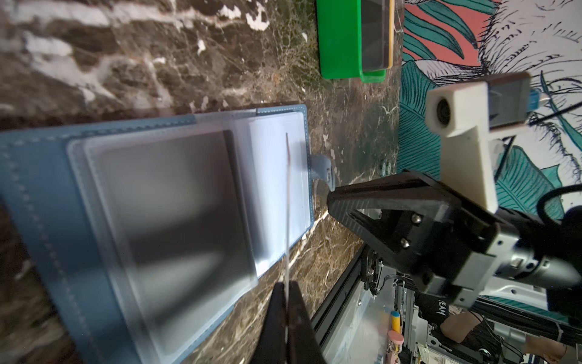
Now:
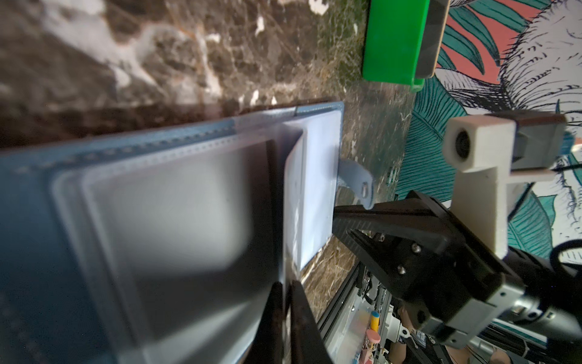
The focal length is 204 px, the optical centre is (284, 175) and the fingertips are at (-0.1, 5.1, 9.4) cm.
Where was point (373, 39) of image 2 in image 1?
[325, 43]
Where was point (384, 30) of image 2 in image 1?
[331, 34]
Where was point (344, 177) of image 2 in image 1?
[317, 170]
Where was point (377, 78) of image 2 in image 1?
[335, 76]
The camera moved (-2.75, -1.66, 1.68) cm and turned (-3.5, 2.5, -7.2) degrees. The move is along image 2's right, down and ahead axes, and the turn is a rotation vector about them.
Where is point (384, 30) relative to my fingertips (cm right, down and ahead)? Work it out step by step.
Same point in image 1: (331, 34)
Lens distortion: small
With the camera's turn undone = (331, 34) rotated by (3.5, -2.5, 7.2) degrees = (342, 23)
Shift in x = 342 - 384 = -42 px
Pixels from centre = 342 - 284 = 58 px
Depth = (focal length · move right - pixels from centre · move ahead) / shift = (204 · (-2.75) - 58 · 1.68) / (-42) = (-561 - 97.44) / (-42) = -658.44 / (-42) = 15.7 cm
Right of the camera ≈ 7.7 cm
Down from the camera ≈ -10.5 cm
From the fingertips = (right, down, depth) - fingertips = (7.7, -10.5, 15.7) - (-0.1, 5.1, 9.4) = (7.8, -15.6, 6.3) cm
Between the fingers? no
